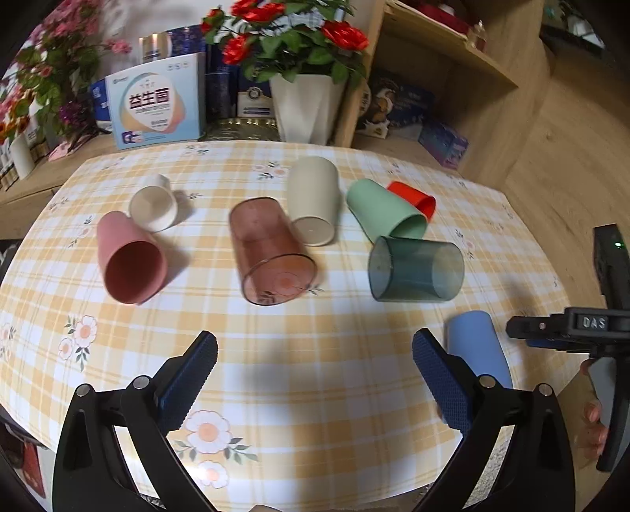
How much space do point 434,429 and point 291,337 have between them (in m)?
0.172

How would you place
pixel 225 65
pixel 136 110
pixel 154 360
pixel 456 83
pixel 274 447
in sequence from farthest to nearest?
pixel 456 83 → pixel 225 65 → pixel 136 110 → pixel 154 360 → pixel 274 447

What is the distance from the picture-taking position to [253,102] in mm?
624

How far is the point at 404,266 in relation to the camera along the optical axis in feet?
0.720

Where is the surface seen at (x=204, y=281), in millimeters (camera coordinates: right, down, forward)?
(-116, 22, 241)

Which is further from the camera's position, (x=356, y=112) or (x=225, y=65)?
(x=225, y=65)

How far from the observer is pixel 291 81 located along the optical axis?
0.342 m

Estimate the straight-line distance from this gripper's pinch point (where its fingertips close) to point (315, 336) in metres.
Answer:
0.101

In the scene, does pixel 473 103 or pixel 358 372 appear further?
pixel 473 103

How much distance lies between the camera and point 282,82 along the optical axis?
1.293 feet

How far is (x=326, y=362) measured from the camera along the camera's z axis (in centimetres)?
20.9

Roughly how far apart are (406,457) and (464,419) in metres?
0.163

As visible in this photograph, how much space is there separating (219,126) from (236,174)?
0.348m

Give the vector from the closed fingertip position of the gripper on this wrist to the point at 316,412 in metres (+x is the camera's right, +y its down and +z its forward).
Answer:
(0.003, 0.093, 0.046)

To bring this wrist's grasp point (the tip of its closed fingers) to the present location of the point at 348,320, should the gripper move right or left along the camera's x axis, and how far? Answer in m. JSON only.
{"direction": "right", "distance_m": 0.036}

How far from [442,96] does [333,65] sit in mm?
629

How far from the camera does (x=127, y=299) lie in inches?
7.65

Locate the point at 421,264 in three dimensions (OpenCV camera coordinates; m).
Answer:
(0.106, 0.003, 0.222)

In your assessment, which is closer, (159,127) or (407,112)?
(159,127)

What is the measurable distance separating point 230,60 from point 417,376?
0.569m

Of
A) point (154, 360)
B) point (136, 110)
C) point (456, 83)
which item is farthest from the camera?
point (456, 83)

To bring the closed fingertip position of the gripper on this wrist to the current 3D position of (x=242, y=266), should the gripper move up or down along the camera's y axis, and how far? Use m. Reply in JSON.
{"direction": "up", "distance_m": 0.031}

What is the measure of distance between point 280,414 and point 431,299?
0.197m

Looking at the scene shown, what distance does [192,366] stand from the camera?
0.081m

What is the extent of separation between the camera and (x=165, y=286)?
8.99 inches

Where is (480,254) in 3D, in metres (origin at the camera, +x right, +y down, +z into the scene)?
(0.297, -0.012, 0.357)

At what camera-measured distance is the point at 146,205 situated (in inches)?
9.79
